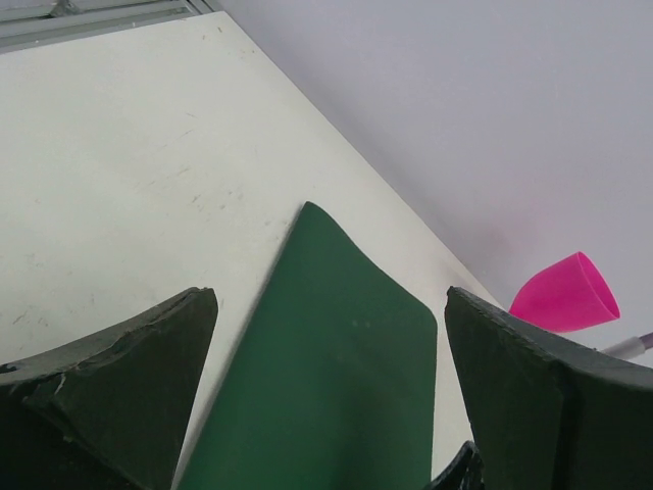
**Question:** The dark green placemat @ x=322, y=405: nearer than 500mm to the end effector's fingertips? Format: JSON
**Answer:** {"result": true}

